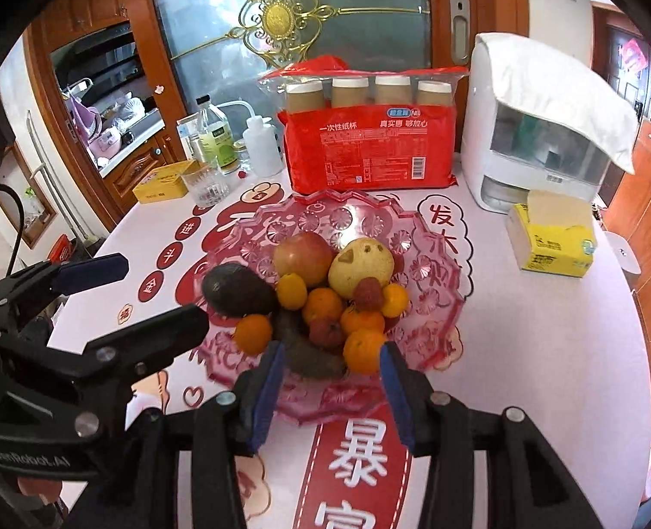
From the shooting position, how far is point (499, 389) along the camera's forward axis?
0.209 m

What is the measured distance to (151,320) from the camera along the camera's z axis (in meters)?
0.077

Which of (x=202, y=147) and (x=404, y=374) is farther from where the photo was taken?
(x=202, y=147)

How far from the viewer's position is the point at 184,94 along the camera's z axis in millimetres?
510

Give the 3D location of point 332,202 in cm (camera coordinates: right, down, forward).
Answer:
(0.8, -8.1, 33.6)

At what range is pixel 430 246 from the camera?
0.269m

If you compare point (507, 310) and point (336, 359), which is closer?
point (336, 359)

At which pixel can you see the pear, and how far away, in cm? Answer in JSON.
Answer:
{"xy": [359, 264], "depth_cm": 25.8}

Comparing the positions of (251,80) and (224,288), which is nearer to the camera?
(224,288)

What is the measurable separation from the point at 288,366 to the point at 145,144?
1627 mm

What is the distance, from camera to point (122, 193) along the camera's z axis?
3.574ft

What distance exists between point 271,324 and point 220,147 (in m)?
0.442

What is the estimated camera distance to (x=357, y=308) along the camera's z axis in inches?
9.73

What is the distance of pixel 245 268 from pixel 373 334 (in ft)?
0.447

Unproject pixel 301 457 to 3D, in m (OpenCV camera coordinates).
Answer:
(-0.024, 0.182, 0.200)

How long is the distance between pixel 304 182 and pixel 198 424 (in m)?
0.405

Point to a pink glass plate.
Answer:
(443, 302)

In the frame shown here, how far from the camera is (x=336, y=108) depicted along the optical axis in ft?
1.083

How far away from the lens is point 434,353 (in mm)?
183
